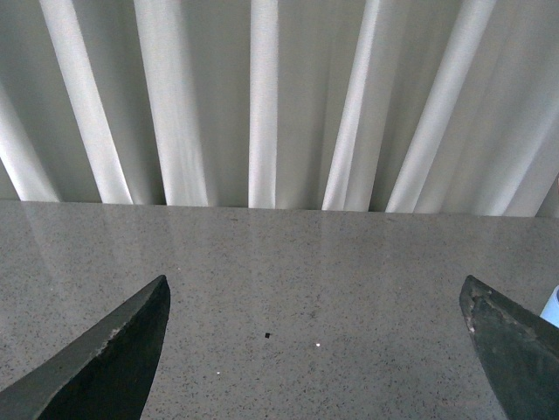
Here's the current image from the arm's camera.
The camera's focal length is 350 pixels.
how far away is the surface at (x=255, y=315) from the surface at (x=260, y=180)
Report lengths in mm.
Approximately 260 mm
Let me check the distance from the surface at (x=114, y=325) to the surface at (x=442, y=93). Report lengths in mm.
Approximately 547 mm
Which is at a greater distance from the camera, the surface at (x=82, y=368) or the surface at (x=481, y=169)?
The surface at (x=481, y=169)
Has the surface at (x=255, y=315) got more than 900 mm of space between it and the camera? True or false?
False
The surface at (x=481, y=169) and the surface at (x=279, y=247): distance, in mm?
Approximately 396 mm
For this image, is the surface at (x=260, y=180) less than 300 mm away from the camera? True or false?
False
